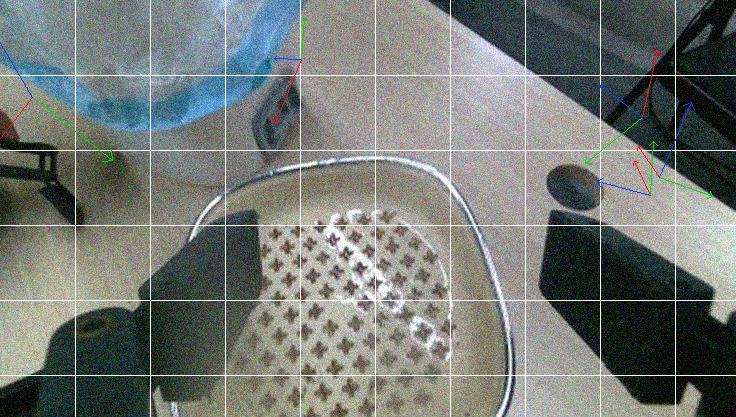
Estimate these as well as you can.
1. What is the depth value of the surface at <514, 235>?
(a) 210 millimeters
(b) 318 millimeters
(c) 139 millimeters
(b)
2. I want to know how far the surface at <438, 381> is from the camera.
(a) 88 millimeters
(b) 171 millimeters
(b)
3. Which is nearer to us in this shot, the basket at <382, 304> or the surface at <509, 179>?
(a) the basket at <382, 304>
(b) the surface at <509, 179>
(a)
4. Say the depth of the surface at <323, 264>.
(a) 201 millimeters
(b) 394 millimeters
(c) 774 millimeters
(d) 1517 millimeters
(a)
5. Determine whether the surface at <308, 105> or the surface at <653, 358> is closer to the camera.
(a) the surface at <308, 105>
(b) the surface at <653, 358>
(b)
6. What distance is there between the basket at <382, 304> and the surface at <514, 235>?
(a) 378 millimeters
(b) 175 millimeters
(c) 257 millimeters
(b)
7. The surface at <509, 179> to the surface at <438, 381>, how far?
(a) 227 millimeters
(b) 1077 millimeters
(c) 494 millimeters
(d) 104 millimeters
(a)
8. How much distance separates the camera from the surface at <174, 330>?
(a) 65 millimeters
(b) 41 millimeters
(a)
